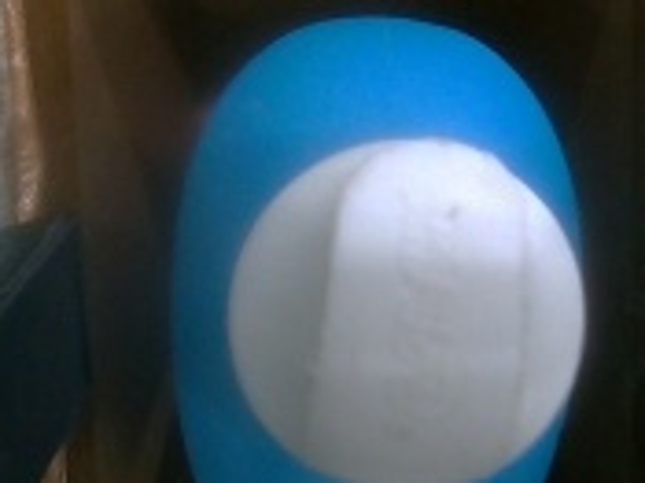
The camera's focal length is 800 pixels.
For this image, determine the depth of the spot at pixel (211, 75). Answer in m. 0.257m
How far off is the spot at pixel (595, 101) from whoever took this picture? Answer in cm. 14.6cm
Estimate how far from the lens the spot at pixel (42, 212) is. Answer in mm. 102mm
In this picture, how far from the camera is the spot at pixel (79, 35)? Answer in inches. 5.1in
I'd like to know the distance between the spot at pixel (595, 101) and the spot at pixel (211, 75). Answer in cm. 14.3cm
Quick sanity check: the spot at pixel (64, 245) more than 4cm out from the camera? Yes
